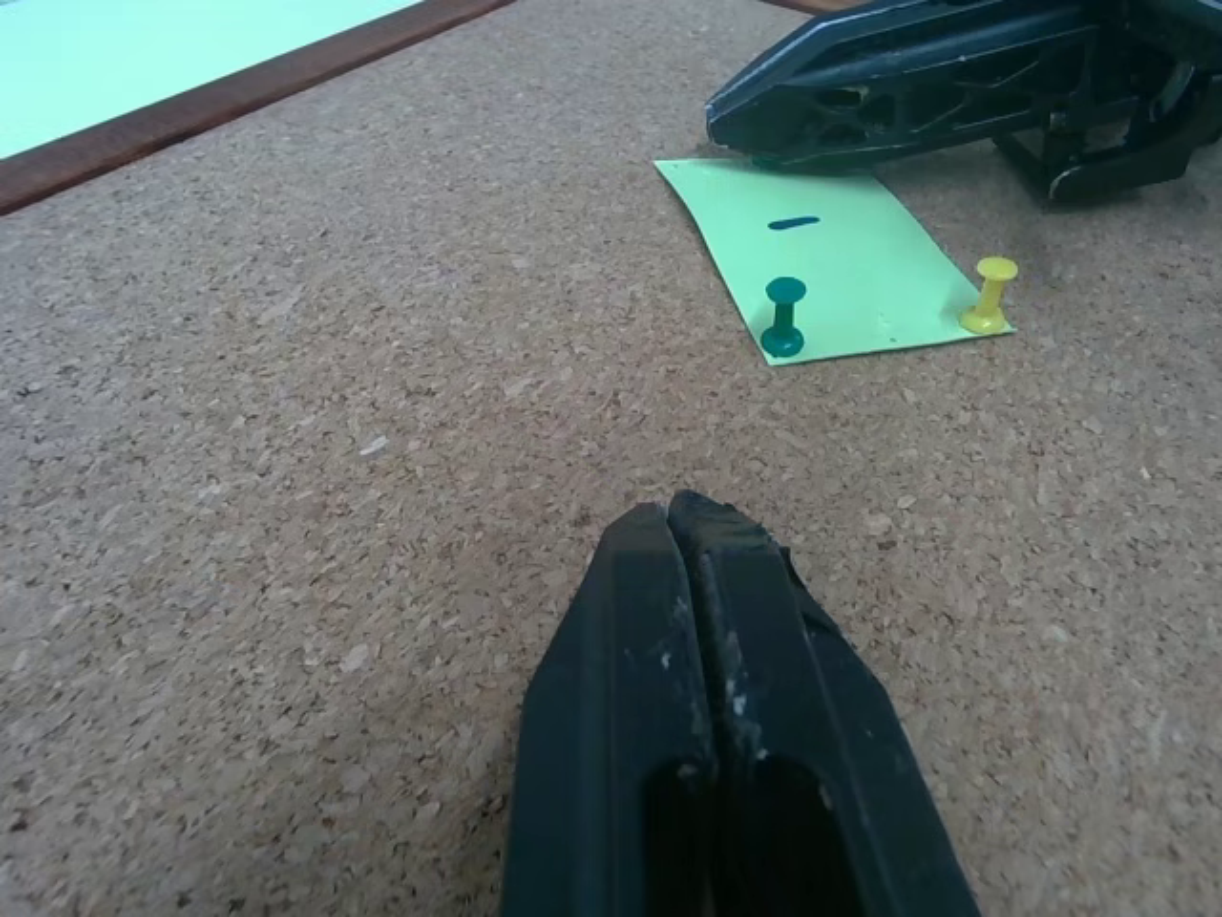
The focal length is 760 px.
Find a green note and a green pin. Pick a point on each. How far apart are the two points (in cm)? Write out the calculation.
Green note: pixel (884, 291), depth ~ 15.0 cm
Green pin: pixel (783, 339), depth ~ 13.6 cm
Offset across the image ~ 2.6 cm
Depth offset = 15.0 - 13.6 = 1.4 cm
Straight-line distance = sqrt(offset across the image**2 + depth offset**2) = sqrt(2.6**2 + 1.4**2) = 3.0 cm
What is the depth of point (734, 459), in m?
0.119
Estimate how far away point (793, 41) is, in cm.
15.8
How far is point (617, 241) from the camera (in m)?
0.158
